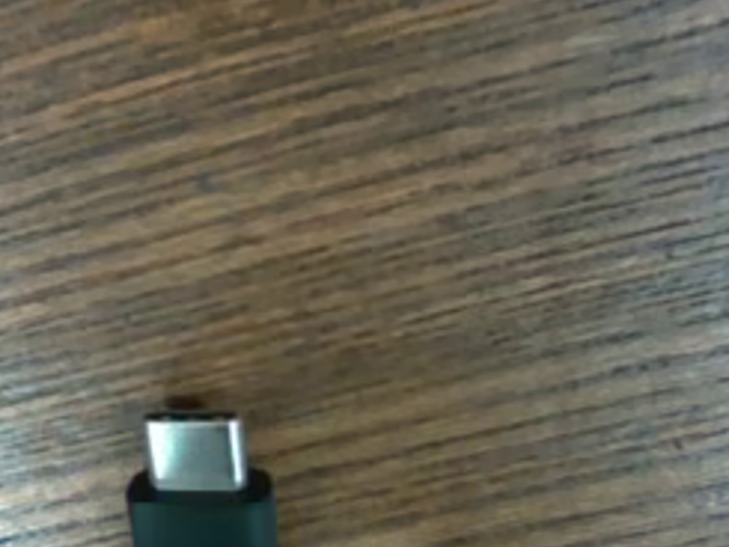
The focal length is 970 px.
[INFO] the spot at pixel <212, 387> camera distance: 8.0 cm
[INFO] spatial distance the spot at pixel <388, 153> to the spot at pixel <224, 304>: 1.8 cm
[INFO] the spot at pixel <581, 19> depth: 7.4 cm
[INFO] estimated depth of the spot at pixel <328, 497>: 8.4 cm
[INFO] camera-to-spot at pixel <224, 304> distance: 7.8 cm
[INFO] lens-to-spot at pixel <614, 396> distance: 8.3 cm
